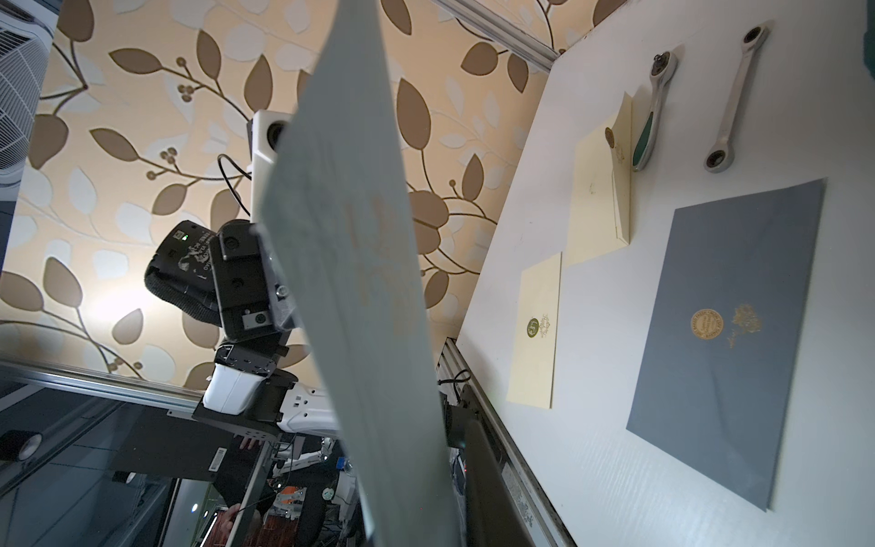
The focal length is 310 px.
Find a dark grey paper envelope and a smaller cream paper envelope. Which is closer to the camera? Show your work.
Dark grey paper envelope: pixel (712, 392), depth ≈ 24.8 cm
Smaller cream paper envelope: pixel (530, 390), depth ≈ 46.7 cm
Comparison: 24.8 < 46.7
Answer: dark grey paper envelope
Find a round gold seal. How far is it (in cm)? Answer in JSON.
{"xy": [706, 323], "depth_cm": 26.7}
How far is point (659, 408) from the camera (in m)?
0.28
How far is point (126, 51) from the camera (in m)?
0.58
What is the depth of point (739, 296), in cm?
24.9
